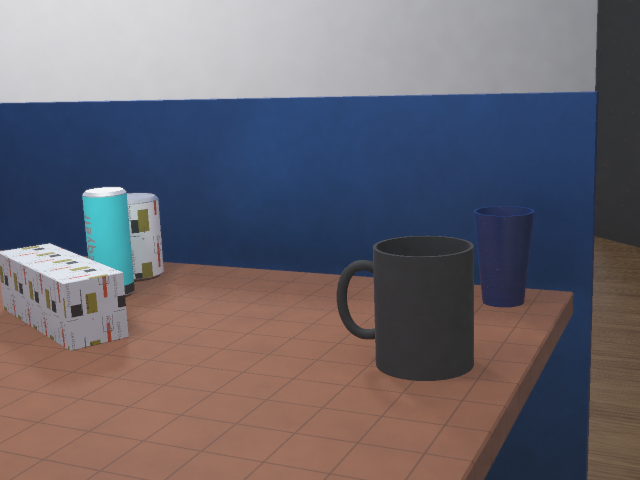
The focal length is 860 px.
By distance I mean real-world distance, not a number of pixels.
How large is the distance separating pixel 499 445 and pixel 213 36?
3553 millimetres

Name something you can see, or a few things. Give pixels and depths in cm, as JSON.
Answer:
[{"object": "box", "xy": [64, 295], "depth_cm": 86.6}, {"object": "can", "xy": [109, 231], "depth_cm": 104.7}]

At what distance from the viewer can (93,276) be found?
88.7 cm

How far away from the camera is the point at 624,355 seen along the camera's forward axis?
9.919 feet

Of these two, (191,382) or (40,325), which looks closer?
(191,382)

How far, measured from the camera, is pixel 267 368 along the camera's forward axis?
2.649 feet

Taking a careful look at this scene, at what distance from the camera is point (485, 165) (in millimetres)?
1127

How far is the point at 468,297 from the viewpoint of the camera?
2.508ft

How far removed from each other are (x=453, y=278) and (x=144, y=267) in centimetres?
53.2

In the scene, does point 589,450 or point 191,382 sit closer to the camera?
point 191,382

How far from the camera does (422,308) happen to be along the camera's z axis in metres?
0.748

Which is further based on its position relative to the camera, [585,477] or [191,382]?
[585,477]

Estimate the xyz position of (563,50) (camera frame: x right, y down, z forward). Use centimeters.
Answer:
(133.2, -103.7, 471.4)

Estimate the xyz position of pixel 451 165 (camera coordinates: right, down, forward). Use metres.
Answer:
(0.175, -0.099, 1.145)

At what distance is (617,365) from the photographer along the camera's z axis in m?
2.931

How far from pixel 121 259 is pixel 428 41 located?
359.4cm

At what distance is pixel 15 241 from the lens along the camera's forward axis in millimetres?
1492

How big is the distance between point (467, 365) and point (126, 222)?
488 mm
